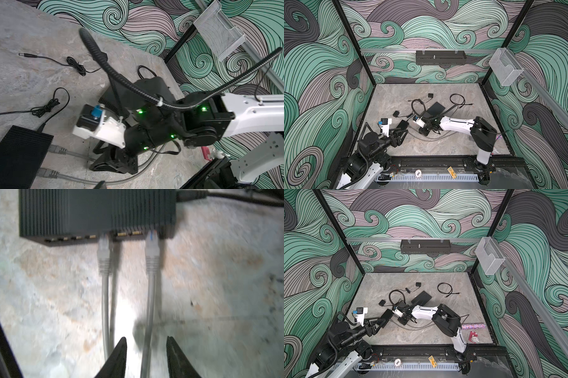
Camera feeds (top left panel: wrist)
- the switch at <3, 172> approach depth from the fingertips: 8.6 centimetres.
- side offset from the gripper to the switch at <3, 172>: Left 23.6 centimetres.
